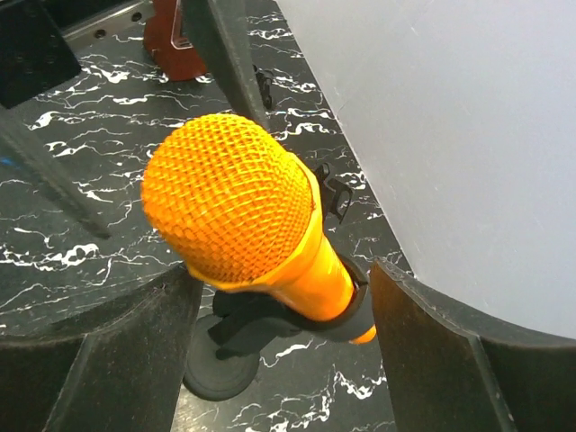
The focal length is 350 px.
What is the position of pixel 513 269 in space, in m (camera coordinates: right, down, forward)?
(0.332, 0.074, 0.516)

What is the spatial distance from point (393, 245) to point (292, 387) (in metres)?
0.327

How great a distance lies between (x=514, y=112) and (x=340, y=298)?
0.450m

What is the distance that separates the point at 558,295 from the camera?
47.4cm

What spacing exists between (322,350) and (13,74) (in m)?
0.491

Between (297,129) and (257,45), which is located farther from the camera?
(257,45)

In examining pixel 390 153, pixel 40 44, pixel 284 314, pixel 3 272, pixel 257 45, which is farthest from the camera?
pixel 257 45

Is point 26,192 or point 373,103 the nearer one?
point 26,192

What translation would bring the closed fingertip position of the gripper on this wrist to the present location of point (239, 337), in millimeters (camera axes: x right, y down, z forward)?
(-27, 48, 55)

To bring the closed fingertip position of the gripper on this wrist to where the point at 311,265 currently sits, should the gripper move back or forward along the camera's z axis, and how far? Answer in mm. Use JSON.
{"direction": "back", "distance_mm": 25}

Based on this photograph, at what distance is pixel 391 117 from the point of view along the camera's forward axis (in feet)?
2.120

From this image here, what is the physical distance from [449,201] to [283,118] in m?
0.347

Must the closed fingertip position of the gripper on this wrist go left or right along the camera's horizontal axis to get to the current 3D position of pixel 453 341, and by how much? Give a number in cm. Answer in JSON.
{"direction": "right", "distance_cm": 3.6}

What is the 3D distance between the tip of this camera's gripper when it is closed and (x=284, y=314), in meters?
0.055

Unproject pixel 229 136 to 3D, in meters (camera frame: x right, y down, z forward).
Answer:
(-0.016, -0.022, 0.093)

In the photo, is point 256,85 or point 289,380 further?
point 289,380

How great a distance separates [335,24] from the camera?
2.354ft

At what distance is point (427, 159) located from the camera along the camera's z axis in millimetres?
602

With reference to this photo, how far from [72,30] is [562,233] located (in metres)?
0.556

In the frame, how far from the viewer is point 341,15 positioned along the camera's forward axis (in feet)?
2.293

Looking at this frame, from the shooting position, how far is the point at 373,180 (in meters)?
0.712

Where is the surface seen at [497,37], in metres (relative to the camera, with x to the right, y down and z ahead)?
(0.286, -0.249, 0.477)

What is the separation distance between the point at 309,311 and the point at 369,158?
1.916ft

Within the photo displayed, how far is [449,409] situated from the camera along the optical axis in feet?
0.250

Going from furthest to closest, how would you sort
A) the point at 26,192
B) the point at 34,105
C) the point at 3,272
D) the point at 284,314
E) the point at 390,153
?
the point at 390,153, the point at 34,105, the point at 26,192, the point at 3,272, the point at 284,314

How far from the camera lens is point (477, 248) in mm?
557

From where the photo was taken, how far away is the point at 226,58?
0.510 ft
